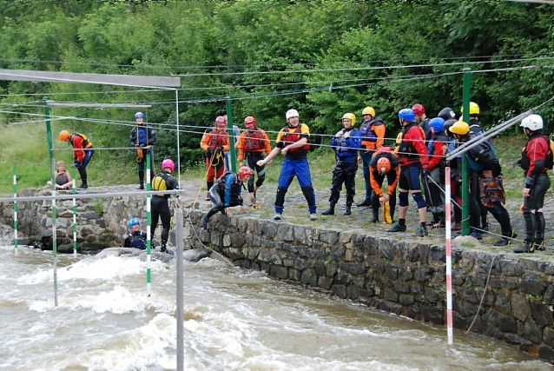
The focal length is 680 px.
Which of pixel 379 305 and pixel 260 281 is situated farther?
pixel 260 281

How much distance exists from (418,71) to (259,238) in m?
8.43

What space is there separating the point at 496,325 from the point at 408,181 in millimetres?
2662

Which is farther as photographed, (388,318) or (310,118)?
(310,118)

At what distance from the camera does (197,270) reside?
1245 centimetres

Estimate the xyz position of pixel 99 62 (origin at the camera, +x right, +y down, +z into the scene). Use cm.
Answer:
(-742, -515, 2858)

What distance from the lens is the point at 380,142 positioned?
11.2 m

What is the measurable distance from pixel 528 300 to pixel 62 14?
3571cm

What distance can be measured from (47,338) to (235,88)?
14.7 metres

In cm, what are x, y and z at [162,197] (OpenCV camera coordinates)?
(-216, 23, 1291)

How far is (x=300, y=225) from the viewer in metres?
11.0

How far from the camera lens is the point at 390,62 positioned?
60.4 feet

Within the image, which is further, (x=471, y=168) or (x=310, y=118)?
(x=310, y=118)

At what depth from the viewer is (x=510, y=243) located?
860 centimetres

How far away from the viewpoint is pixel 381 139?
442 inches

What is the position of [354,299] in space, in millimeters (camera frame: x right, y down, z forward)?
(1134, 1660, 9984)

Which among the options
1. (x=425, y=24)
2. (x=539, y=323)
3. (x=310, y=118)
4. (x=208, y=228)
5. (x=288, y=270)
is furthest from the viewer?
(x=310, y=118)

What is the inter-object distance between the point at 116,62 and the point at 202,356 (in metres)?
21.6

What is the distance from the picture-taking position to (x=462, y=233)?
9031 mm

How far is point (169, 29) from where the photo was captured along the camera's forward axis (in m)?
28.8

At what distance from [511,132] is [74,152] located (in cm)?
1064

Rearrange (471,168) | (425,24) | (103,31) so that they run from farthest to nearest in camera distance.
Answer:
(103,31), (425,24), (471,168)

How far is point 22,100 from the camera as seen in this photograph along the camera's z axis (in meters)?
23.1
